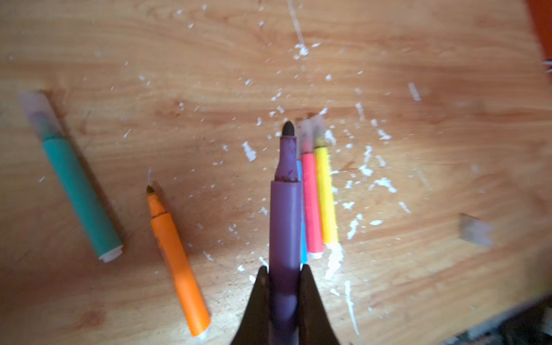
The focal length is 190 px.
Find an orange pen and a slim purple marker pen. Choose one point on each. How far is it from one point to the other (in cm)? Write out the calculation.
Orange pen: at (164, 226), depth ≈ 15.9 cm
Slim purple marker pen: at (286, 186), depth ≈ 8.0 cm
Offset across the image ≈ 10.6 cm
Depth offset = 15.9 − 8.0 = 7.9 cm
Straight-line distance = √(offset across the image² + depth offset²) = √(10.6² + 7.9²) = 13.2 cm
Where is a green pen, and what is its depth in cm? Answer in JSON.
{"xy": [89, 209], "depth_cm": 14.9}
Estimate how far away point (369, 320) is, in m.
0.205
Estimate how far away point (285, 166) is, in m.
0.080
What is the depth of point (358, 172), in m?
0.233
